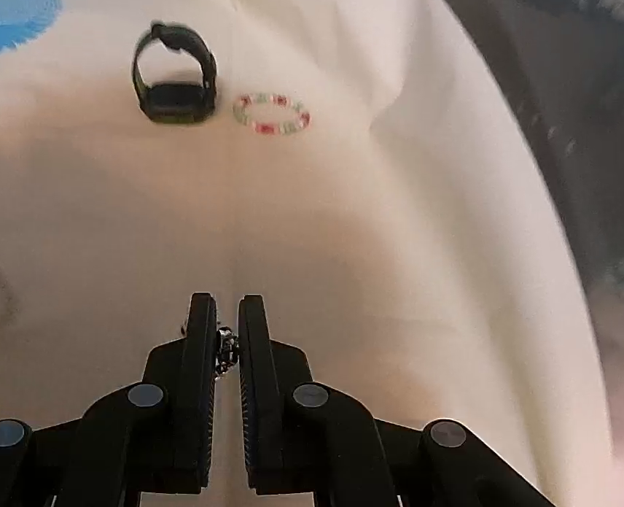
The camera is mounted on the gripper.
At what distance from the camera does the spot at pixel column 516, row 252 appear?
19.9 cm
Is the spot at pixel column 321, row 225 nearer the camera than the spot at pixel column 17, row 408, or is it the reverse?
the spot at pixel column 17, row 408
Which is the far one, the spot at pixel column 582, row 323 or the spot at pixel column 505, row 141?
the spot at pixel column 505, row 141
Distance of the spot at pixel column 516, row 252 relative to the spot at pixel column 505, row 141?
5.7 cm
